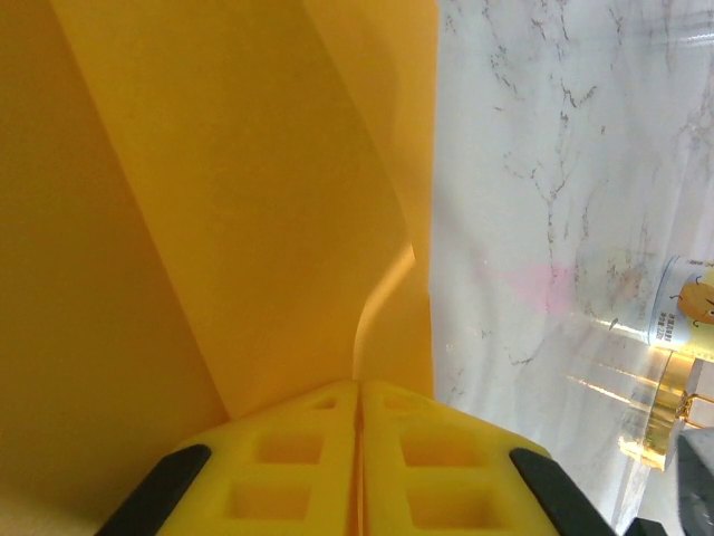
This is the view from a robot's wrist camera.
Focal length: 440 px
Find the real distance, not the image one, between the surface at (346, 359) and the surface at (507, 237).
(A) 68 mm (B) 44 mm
(A)
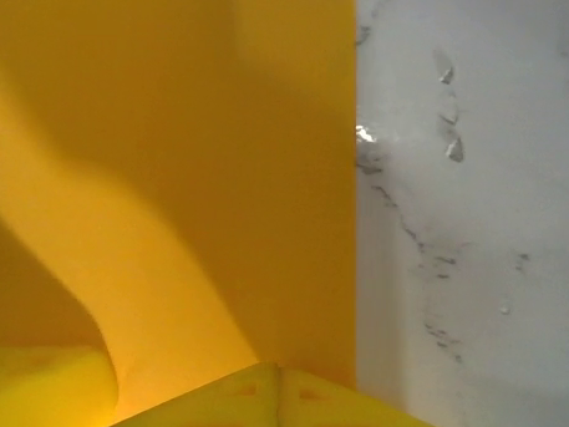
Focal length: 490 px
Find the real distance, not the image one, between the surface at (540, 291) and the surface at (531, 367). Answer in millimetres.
11 mm.
